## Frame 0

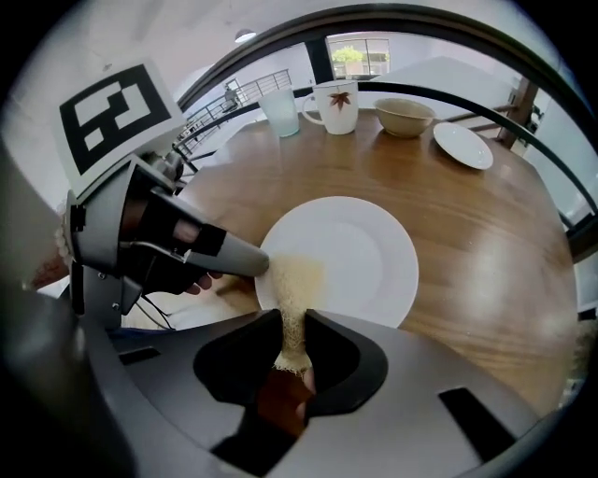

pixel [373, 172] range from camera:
16.9 centimetres.
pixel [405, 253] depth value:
10.6 centimetres.
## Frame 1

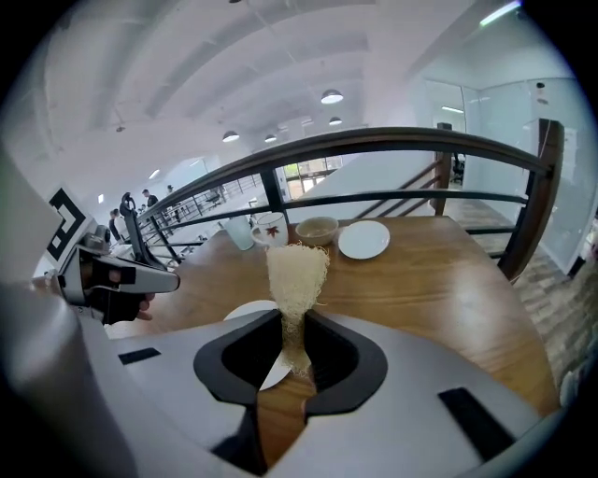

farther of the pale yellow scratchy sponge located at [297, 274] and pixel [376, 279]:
Pixel [376, 279].
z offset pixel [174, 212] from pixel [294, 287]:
304.5 centimetres.
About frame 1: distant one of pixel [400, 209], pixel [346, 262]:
Pixel [400, 209].
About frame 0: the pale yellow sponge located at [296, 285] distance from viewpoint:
10.7 centimetres.
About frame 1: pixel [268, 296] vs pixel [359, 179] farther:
Pixel [359, 179].
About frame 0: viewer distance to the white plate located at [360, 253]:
12.6 centimetres.
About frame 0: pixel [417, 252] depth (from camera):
11.2 centimetres.
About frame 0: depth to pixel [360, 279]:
11.6 centimetres.
